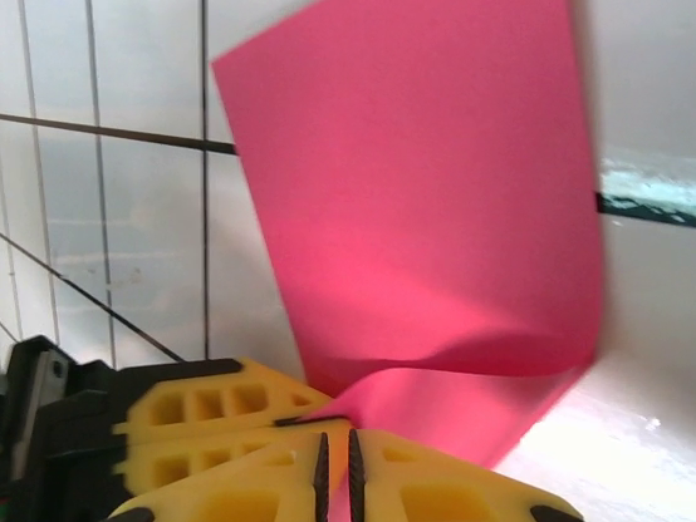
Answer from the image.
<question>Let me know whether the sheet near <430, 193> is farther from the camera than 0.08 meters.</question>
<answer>yep</answer>
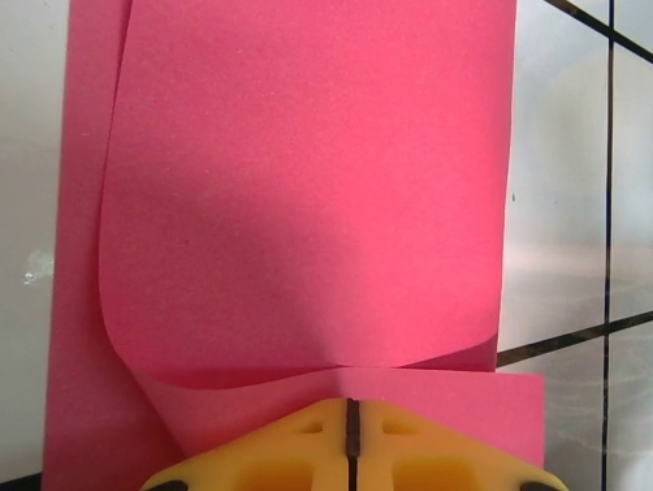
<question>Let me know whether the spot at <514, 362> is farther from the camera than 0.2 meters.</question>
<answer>nope</answer>
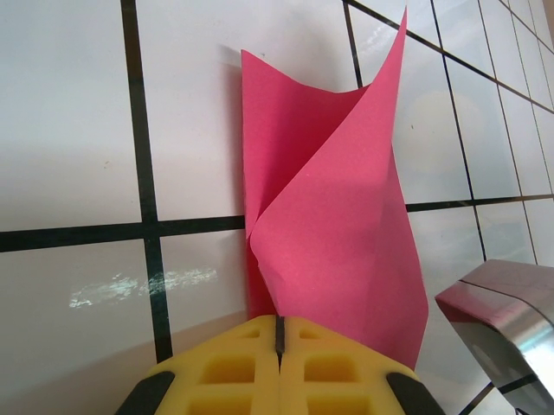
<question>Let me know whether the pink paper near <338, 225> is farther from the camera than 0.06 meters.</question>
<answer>yep</answer>
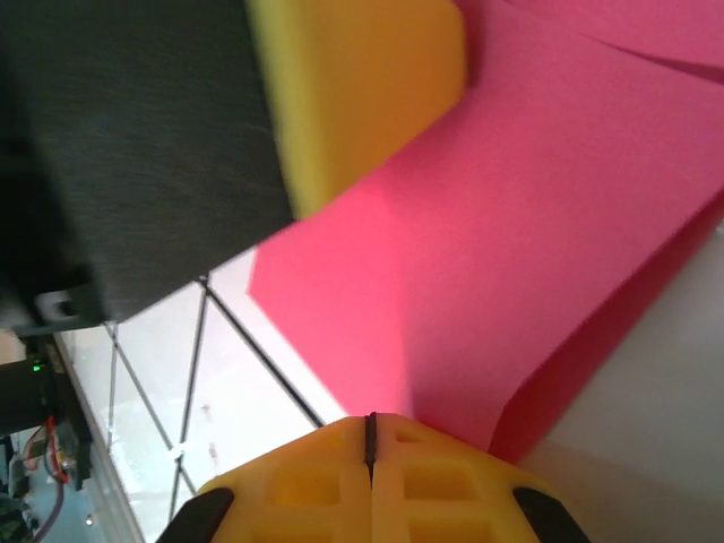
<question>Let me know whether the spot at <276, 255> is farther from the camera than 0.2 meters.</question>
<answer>nope</answer>
